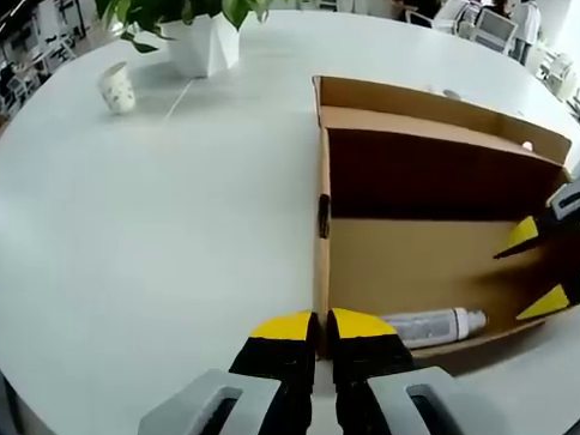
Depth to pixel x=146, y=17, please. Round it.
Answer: 26 cm
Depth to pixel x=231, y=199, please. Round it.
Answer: 26 cm
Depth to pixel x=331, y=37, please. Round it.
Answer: 51 cm
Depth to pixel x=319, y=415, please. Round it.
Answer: 15 cm
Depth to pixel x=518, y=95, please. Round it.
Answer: 41 cm
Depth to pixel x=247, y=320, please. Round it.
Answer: 19 cm
